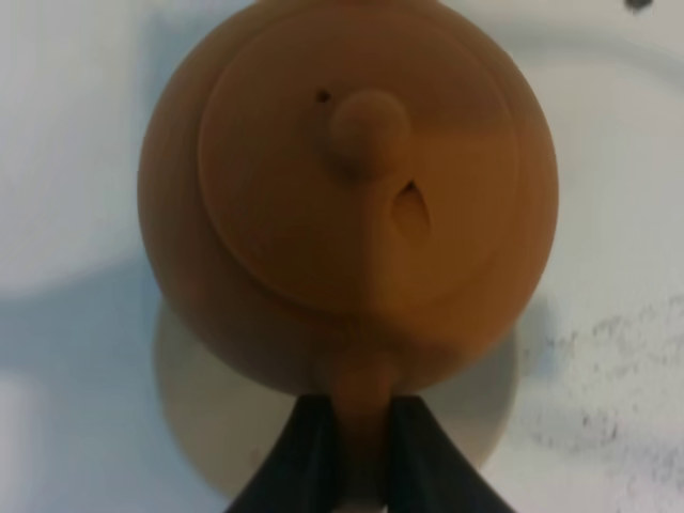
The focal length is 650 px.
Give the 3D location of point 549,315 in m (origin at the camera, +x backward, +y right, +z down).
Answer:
(-0.205, 0.065, 0.019)

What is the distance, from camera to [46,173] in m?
0.21

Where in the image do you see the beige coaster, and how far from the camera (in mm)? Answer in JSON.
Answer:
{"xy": [198, 410], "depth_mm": 198}

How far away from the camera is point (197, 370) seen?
0.20 meters

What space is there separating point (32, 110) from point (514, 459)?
19.0 cm

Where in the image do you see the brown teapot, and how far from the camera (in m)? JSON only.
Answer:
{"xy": [347, 192], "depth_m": 0.105}

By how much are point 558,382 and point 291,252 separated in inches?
5.05

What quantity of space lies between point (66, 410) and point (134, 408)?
0.82 inches

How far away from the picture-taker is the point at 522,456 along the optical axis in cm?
19.9

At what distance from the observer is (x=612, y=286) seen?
205 millimetres

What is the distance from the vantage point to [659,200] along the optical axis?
208 millimetres

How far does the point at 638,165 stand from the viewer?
210 mm

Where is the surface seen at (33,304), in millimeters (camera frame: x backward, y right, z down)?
(-208, -97, 16)

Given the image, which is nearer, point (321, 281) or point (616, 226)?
point (321, 281)

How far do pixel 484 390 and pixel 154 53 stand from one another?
0.15 m

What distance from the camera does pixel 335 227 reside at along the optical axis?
0.346 feet

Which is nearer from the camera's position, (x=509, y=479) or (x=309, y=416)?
(x=309, y=416)

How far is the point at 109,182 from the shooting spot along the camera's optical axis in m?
0.21
